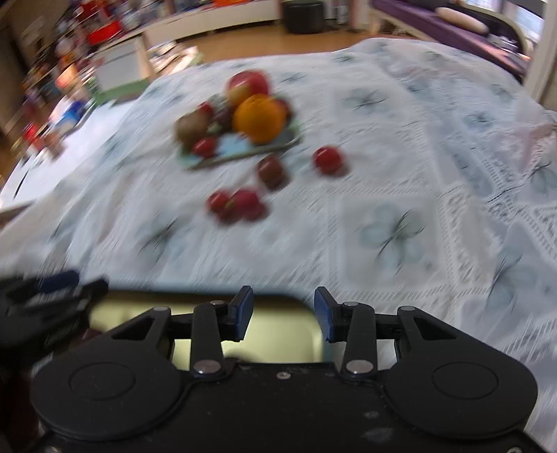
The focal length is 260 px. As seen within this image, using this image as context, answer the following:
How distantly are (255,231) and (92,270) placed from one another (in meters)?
0.224

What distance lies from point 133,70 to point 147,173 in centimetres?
66.6

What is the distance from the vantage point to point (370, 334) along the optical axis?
0.071m

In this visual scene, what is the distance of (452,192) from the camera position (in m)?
0.262

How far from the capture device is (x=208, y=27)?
2025 mm

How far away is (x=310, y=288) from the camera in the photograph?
0.234m

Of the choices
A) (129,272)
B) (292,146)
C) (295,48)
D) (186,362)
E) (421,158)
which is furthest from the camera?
(295,48)

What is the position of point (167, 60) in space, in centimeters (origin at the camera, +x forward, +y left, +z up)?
(83.9, 49.0, 70.2)

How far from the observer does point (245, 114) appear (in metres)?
0.322

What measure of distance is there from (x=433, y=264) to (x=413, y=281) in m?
0.030

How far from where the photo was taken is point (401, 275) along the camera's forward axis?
23.1 cm

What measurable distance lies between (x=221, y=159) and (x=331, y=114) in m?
0.181

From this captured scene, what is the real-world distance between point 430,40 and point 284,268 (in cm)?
159.1

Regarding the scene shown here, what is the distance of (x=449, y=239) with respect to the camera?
9.47 inches

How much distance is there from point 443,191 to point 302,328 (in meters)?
0.228

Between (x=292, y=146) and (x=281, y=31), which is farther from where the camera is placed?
(x=281, y=31)

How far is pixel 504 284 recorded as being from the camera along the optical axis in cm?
15.7

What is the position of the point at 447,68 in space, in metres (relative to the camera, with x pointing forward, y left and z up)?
(0.423, -0.373, 0.366)

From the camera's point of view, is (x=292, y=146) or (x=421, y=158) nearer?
(x=421, y=158)

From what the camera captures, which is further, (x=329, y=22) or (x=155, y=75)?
(x=329, y=22)

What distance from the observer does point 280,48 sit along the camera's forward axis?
5.263 ft

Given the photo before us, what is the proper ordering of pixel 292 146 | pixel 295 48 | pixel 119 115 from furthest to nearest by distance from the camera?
pixel 295 48 → pixel 119 115 → pixel 292 146

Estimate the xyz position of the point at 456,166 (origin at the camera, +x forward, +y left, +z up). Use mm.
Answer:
(270, -217, 79)
